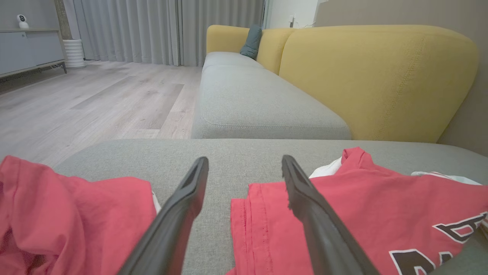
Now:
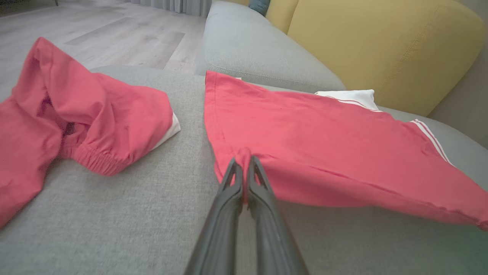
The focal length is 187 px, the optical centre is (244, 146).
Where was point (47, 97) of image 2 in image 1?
[10, 229]
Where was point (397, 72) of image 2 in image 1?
[396, 103]
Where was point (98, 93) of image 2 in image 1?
[64, 218]
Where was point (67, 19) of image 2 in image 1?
[74, 84]
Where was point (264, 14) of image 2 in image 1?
[255, 58]
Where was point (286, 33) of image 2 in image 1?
[278, 73]
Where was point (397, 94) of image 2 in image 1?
[402, 124]
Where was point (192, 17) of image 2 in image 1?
[190, 68]
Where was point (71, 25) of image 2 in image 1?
[78, 90]
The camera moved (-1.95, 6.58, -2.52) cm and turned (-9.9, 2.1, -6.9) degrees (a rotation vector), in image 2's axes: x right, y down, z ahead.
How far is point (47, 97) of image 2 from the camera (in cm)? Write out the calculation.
Same point in image 1: (10, 229)
Lens distortion: too large to triangulate
Estimated depth ≈ 16.7 cm
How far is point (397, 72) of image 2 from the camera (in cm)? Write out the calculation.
Same point in image 1: (396, 103)
Lens distortion: too large to triangulate
Estimated depth ≈ 58.8 cm
